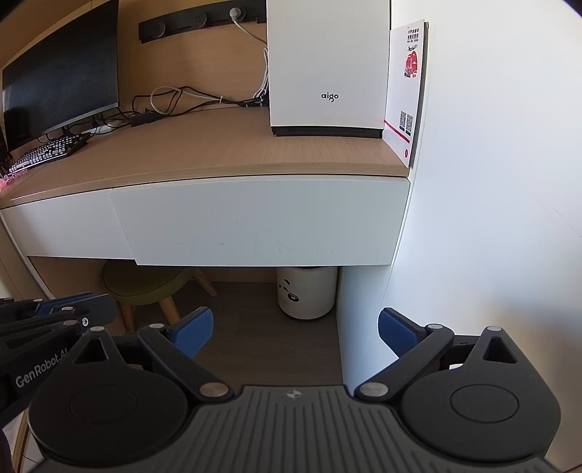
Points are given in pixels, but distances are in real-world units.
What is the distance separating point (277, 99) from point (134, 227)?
0.332 metres

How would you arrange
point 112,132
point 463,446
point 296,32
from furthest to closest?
point 112,132 > point 296,32 > point 463,446

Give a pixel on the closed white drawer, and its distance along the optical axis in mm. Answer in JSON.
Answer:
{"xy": [262, 222], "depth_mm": 398}

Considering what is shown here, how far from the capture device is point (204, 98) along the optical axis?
78.0 cm

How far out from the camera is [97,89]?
0.639m

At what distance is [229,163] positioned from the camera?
358 millimetres

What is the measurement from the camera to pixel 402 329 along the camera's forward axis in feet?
0.331

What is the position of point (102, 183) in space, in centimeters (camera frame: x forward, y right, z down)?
(36.3, -33.1, -10.7)

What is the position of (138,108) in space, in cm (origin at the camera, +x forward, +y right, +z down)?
(78.4, -59.7, -52.1)

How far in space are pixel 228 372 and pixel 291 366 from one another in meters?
0.245

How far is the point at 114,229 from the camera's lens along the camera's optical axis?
0.412 meters

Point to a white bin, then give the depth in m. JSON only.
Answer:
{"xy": [307, 291], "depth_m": 0.995}

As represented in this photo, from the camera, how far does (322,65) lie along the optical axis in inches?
14.33

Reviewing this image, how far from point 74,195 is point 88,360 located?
49.0cm

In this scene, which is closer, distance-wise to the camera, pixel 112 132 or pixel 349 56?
pixel 349 56

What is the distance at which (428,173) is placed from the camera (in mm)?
302

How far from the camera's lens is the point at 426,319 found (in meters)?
0.316

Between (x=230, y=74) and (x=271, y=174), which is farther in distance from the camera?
(x=230, y=74)

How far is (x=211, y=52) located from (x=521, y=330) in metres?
0.988
